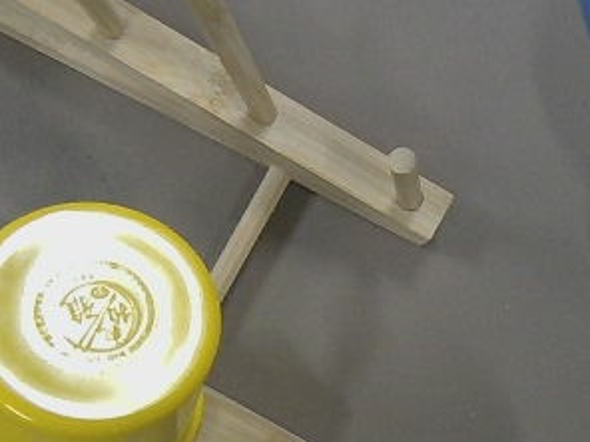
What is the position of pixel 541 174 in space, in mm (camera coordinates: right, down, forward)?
(89, -17, 333)

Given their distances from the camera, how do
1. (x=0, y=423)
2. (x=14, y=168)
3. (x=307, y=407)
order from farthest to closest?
(x=14, y=168) > (x=307, y=407) > (x=0, y=423)

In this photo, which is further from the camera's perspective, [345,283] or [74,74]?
[74,74]

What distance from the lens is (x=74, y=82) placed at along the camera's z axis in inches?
14.68

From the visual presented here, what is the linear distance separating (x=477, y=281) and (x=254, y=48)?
0.407 feet

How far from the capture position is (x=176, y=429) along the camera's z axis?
263 mm

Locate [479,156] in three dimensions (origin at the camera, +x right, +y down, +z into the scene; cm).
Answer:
(6.8, -2.4, 33.8)

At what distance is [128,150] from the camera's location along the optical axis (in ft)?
1.19

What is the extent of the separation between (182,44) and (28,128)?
84 mm

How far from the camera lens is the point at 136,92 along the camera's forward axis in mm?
356

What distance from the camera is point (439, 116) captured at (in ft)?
1.13

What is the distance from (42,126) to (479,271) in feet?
0.58

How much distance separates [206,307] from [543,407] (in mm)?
135

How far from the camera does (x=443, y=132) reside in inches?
13.50

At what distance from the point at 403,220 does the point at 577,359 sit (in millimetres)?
79

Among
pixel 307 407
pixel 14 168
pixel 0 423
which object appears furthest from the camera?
pixel 14 168

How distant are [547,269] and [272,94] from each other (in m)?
0.11

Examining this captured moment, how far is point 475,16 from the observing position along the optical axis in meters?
0.35

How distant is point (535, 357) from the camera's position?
0.32 meters

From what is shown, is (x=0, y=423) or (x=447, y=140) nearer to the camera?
(x=0, y=423)

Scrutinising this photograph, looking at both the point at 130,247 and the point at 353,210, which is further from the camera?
the point at 353,210

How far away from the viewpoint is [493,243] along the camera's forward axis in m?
0.33

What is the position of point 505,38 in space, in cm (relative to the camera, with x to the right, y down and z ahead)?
(7.9, -6.8, 34.7)
